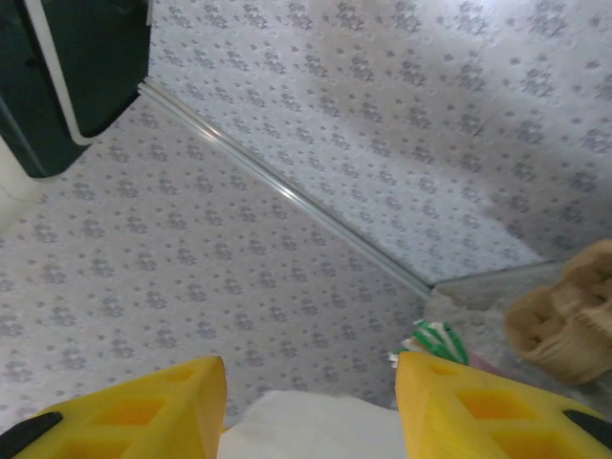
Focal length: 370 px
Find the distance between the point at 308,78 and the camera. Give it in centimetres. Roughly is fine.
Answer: 69 centimetres
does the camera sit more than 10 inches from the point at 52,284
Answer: yes
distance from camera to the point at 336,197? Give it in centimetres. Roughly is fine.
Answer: 96 centimetres
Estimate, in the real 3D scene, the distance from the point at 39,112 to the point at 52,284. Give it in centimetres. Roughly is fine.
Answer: 272 centimetres
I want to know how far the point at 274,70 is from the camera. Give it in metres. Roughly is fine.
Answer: 0.71 metres
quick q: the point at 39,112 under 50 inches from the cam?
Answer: no
